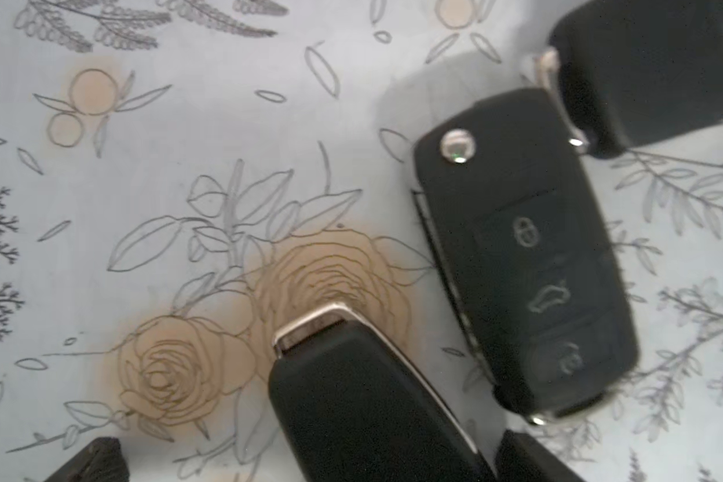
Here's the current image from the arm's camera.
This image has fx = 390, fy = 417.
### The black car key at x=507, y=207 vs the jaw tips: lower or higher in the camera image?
higher

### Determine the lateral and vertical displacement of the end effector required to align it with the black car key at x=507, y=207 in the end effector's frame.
1.6 in right / 2.2 in up

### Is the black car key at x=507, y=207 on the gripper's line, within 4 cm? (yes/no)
no

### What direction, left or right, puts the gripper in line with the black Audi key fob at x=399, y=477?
right

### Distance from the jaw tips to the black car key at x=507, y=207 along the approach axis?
0.4 in

